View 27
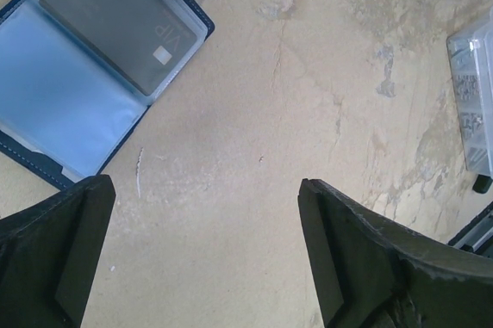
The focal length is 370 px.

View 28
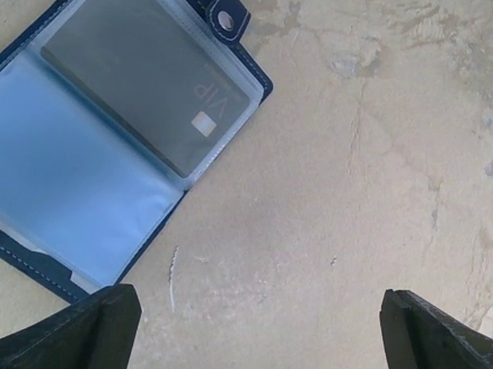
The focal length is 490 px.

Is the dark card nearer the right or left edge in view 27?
left
